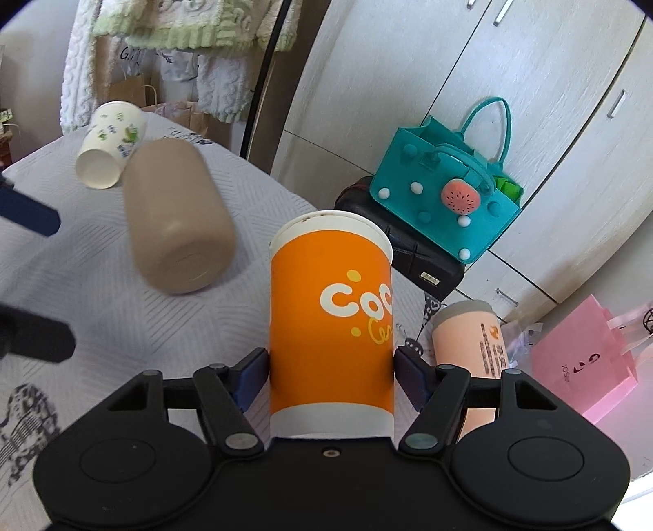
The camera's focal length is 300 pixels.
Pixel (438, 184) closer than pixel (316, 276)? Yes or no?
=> No
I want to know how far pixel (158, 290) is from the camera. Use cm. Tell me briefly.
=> Somewhere near 18.8 cm.
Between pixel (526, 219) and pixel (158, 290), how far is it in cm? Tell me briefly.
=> Roughly 86.2 cm in a straight line.
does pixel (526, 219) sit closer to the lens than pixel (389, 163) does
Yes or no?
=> No
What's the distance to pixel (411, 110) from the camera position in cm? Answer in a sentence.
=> Its depth is about 65.6 cm.
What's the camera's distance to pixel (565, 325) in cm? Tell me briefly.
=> 62.6 cm from the camera.
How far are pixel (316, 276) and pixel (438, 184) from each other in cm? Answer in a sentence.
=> That's roughly 51.9 cm.
